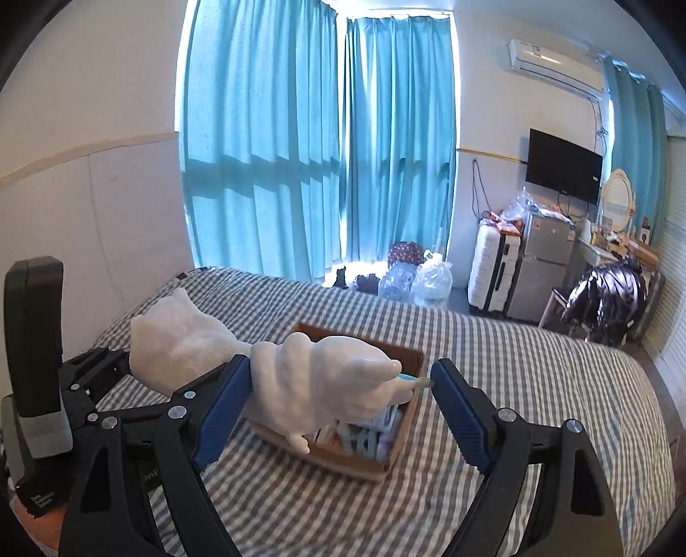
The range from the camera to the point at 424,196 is 206.8 cm.
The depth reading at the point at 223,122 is 84.9 cm.
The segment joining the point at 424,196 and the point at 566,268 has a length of 129.7 cm.
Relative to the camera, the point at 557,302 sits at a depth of 121.2 cm.
